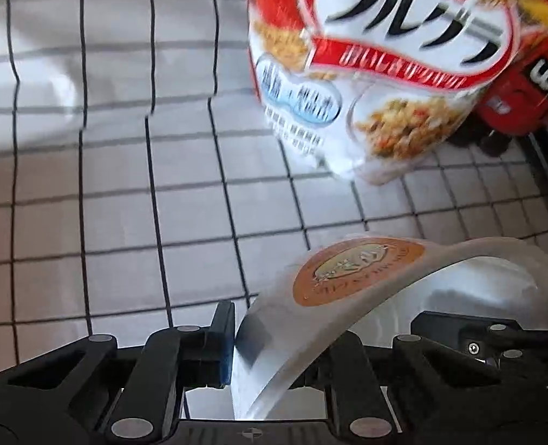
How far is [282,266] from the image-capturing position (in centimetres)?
25.8

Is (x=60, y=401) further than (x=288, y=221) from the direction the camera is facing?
No

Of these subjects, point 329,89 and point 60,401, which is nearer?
point 60,401

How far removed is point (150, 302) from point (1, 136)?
142mm

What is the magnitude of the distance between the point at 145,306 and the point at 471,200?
0.277 meters

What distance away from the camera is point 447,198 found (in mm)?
321

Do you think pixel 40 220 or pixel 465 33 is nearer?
pixel 465 33

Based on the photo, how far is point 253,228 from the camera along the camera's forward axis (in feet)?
0.864

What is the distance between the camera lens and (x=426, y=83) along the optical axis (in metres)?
0.224

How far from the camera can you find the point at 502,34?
0.654ft

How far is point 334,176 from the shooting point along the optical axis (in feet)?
0.976

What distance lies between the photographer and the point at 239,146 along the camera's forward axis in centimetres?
28.6

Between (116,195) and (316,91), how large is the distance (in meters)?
0.139

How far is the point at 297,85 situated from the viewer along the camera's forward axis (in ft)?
0.760

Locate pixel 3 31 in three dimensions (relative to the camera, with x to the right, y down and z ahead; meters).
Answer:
(-0.160, -0.114, 0.185)

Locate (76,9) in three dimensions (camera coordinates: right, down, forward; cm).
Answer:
(-12.1, -13.2, 20.6)
